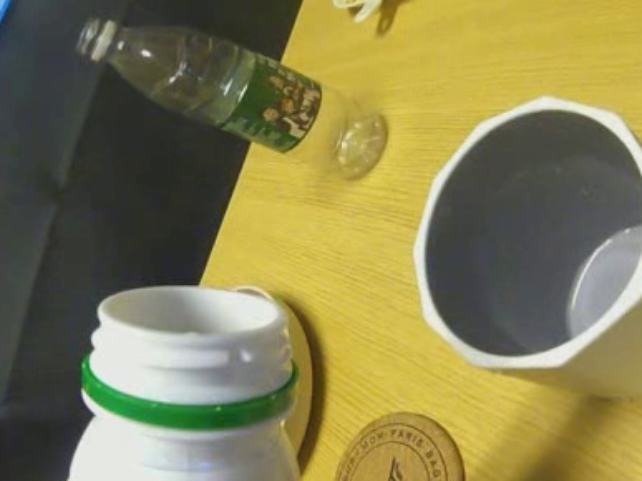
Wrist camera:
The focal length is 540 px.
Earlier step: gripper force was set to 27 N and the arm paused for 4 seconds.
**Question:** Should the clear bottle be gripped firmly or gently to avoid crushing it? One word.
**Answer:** Gently

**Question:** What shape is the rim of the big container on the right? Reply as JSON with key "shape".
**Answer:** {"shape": "polygon"}

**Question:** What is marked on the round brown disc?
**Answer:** It has dark lettering around its edge, including the word PARIS, and a dark design in the middle.

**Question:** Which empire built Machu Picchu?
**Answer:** The Inca Empire

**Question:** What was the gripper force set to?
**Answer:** The gripper force was set to 27 N.

**Question:** What's the range from the camera to the surface at [87, 82] in inches?
**Answer:** 24.4 inches

